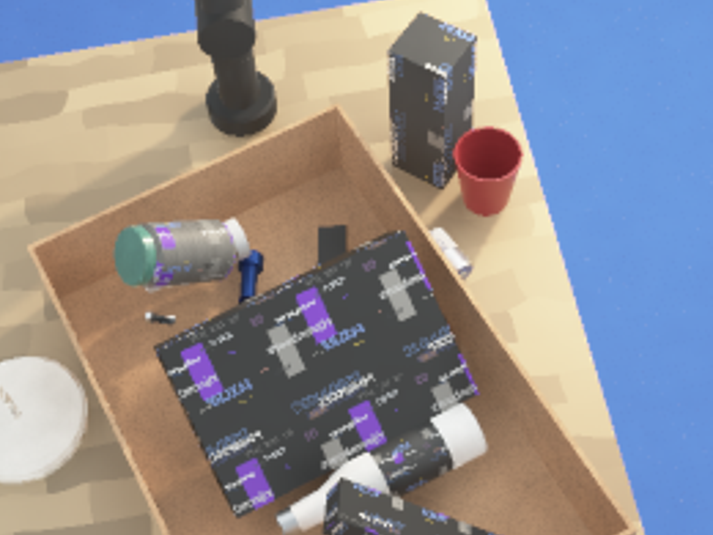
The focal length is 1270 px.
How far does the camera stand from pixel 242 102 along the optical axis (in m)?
1.61

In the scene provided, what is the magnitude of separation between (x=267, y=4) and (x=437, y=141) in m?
1.50

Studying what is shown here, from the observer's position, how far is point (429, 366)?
53.58 inches

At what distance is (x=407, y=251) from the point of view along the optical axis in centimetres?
135.5

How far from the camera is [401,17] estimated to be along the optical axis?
5.681ft

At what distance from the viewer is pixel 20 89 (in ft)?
5.58

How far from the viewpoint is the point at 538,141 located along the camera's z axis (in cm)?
266.4

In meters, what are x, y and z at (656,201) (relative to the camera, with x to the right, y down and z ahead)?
(0.595, -0.132, 2.572)

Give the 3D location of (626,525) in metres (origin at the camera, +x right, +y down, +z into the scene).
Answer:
(0.255, 0.244, 1.228)

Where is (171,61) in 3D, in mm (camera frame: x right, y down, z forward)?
(-251, -279, 1712)

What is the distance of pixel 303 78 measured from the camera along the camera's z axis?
168.5cm

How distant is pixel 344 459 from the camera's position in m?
1.34

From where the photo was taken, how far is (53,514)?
1382 mm
